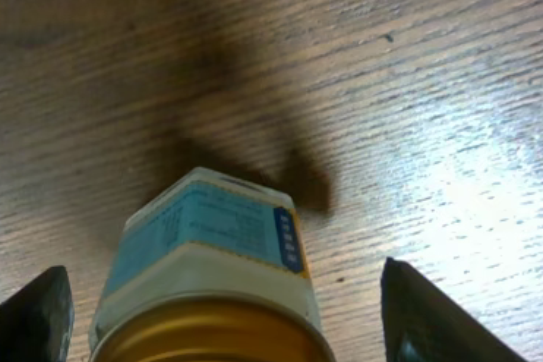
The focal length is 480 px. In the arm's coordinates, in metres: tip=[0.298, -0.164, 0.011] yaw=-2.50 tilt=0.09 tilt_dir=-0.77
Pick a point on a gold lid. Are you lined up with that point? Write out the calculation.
Gold lid: pixel (204, 339)
Where the gripper would land: (208, 233)
Offset right in the picture ≈ 0.001 m
Offset up in the picture ≈ 0.013 m (measured parallel to the ground, though from here the point appears below the landing spot)
Picture right, in the arm's axes = (cos(yaw), sin(yaw)) = (cos(-2.50), sin(-2.50)) = (-0.801, -0.598)
Picture up, in the arm's axes = (-sin(yaw), cos(yaw)) = (0.598, -0.801)
Move = offset right · picture right + offset up · picture up = 0.001 · (-0.801, -0.598) + 0.013 · (0.598, -0.801) = (0.007, -0.011) m
Goal = tip + move = (0.298, -0.164) + (0.007, -0.011) = (0.305, -0.175) m
Distance to move = √(0.007² + (-0.011)²) = 0.013 m
Lined up (within 0.02 m)? 0.013 < 0.02, so yes
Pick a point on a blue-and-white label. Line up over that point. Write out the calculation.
Blue-and-white label: pixel (210, 216)
Where the gripper would land: (208, 233)
Offset right in the picture ≈ 0.001 m
Offset up in the picture ≈ 0.018 m
Picture right, in the arm's axes = (cos(yaw), sin(yaw)) = (cos(-2.50), sin(-2.50)) = (-0.801, -0.598)
Picture up, in the arm's axes = (-sin(yaw), cos(yaw)) = (0.598, -0.801)
Move = offset right · picture right + offset up · picture up = 0.001 · (-0.801, -0.598) + 0.018 · (0.598, -0.801) = (0.010, -0.015) m
Goal = tip + move = (0.298, -0.164) + (0.010, -0.015) = (0.308, -0.179) m
Distance to move = √(0.010² + (-0.015)²) = 0.018 m
Lined up already (within 0.02 m)? 0.018 < 0.02, so yes
